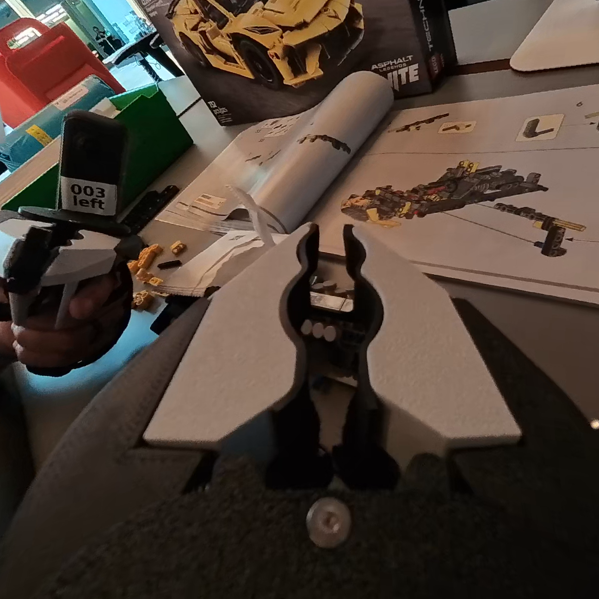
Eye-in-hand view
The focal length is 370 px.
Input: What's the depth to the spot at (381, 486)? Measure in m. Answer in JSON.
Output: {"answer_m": 0.172}
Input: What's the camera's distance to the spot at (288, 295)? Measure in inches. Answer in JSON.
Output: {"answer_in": 3.8}
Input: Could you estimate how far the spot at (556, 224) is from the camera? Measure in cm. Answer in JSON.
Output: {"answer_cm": 19.6}
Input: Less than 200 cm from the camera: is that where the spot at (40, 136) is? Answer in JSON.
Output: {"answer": true}
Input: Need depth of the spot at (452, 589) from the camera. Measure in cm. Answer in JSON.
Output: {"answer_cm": 4.5}
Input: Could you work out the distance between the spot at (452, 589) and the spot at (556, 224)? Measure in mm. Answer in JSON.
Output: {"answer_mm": 214}
